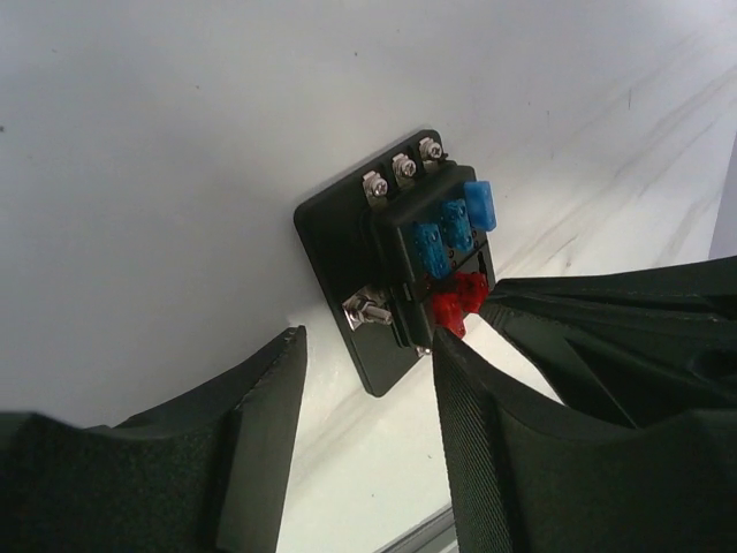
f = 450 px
Which is farther out, the point at (x=119, y=396) or the point at (x=511, y=228)? Format: JSON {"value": "point at (x=511, y=228)"}
how far away is the point at (x=352, y=522) from the point at (x=119, y=396)
Answer in centimeters. Format: JSON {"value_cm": 12.2}
Please compute the straight-line distance between the point at (x=177, y=85) and the point at (x=6, y=233). Answer in centimeters. Format: JSON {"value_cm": 5.2}
Which object, the point at (x=352, y=522) or the point at (x=6, y=233), has more distance to the camera? Format: JSON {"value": "point at (x=352, y=522)"}
So how far away from us is the point at (x=177, y=85) in this picture? Answer in centimeters. Format: JSON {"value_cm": 11.2}
Which of the two, the point at (x=654, y=206) or the point at (x=355, y=323), is further from the camera? Format: JSON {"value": "point at (x=654, y=206)"}
I'd like to know the distance between the point at (x=654, y=206) and the point at (x=511, y=228). Answer in centimeters. Format: JSON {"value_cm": 22.8}
